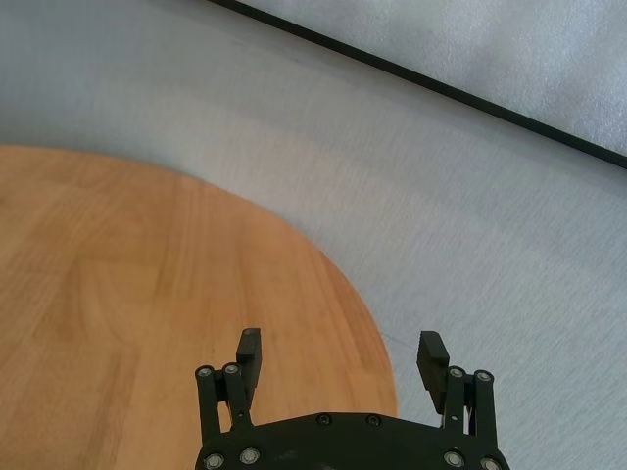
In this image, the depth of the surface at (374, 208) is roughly 54.3 centimeters.
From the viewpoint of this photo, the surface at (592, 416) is 57.6 centimeters away.
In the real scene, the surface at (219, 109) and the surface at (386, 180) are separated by 25.6 centimeters, point to point.
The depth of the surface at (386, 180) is 52.4 centimeters.
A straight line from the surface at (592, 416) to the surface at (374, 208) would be 45.7 centimeters long.
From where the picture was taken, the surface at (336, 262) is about 59.1 centimeters away.
